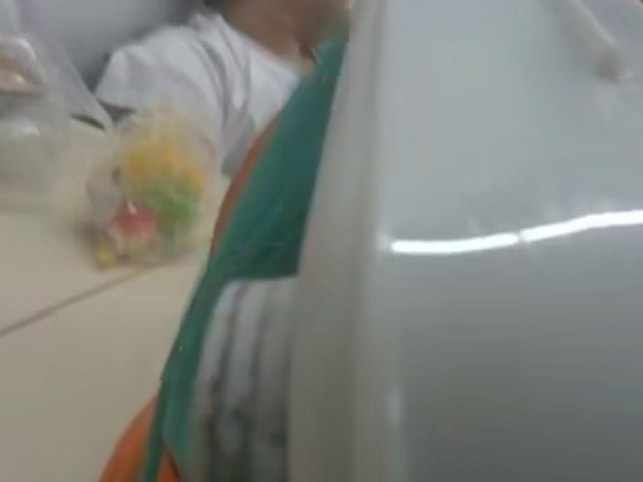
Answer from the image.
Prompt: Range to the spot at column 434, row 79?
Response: ~87 mm

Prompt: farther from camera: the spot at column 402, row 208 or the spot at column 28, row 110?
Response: The spot at column 28, row 110

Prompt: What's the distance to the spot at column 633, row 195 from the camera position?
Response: ~63 mm

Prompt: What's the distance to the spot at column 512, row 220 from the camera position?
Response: ~61 mm

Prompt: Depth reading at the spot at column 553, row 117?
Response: ~78 mm

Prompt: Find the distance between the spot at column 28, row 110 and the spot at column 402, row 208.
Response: ~728 mm

